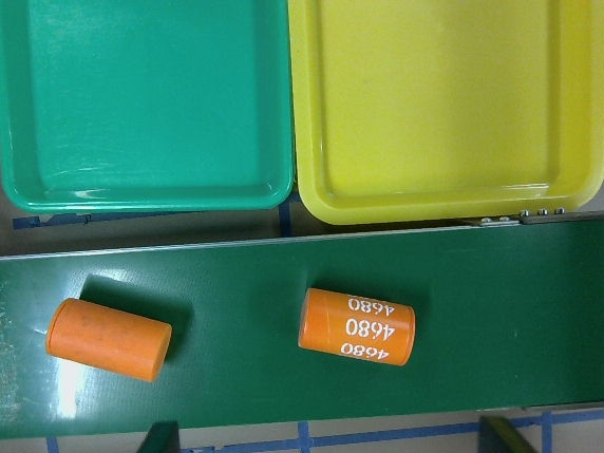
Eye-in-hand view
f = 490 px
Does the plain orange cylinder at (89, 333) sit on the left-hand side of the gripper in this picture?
yep
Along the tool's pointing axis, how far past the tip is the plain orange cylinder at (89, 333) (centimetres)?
21.1
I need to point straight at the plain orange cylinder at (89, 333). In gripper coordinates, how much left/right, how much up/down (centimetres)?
16.5 to the left, 2.6 down
